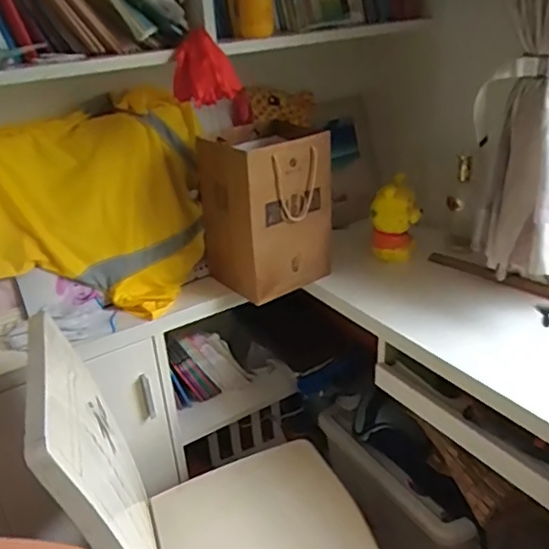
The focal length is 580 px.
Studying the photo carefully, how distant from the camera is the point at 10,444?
109.8 centimetres

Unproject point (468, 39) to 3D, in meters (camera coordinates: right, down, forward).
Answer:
(0.519, -0.627, 1.550)

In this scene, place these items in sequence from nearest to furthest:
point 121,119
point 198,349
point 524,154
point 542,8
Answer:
1. point 542,8
2. point 524,154
3. point 121,119
4. point 198,349

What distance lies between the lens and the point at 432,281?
135.7 centimetres

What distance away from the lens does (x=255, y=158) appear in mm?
1099

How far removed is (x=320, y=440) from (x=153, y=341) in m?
0.747

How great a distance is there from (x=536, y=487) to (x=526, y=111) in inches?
26.75

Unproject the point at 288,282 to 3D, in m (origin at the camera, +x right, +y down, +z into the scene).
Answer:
(0.031, 0.018, 1.297)

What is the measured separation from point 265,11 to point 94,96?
39.7cm

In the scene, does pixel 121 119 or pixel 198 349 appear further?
pixel 198 349

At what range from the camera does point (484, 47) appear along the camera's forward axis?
5.161ft

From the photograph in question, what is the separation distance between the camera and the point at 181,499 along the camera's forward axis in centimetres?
131.9

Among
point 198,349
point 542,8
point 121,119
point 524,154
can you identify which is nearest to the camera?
point 542,8

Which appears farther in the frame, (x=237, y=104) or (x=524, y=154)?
(x=237, y=104)

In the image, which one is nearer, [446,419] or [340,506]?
[446,419]

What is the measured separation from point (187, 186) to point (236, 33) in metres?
0.352

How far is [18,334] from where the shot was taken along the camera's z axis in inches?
45.46

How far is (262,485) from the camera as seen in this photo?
135.8 cm

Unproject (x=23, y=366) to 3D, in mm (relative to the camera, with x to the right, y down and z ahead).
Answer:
(-481, 176, 1113)

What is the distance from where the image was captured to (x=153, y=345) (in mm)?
1257

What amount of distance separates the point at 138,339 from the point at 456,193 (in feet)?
2.691

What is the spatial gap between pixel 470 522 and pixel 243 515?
1.672 ft

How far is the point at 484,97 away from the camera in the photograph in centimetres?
114.3
